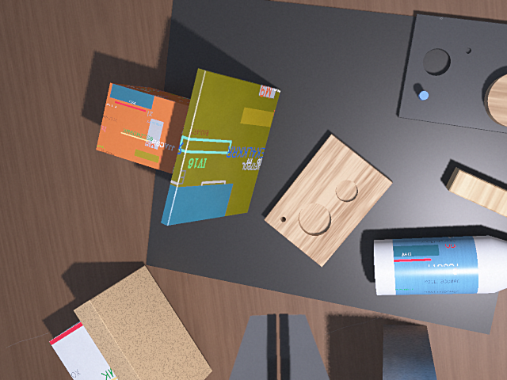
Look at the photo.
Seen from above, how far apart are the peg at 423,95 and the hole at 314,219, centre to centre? 13.5 cm
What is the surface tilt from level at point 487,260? 24°
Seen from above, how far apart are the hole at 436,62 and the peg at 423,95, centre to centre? 2.9 cm
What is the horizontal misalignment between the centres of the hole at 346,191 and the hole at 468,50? 14.6 cm
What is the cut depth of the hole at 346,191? 0.4 cm
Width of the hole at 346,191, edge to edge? 1.9 cm
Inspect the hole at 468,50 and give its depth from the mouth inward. 0.4 cm
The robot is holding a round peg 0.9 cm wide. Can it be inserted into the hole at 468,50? no
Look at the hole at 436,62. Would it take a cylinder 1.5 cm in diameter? yes
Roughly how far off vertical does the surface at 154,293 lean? 17°
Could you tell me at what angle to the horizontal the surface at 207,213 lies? 73°
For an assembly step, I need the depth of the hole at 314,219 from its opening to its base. 0.6 cm
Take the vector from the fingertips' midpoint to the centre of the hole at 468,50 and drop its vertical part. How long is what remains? 13.5 cm
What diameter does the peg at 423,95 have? 0.7 cm
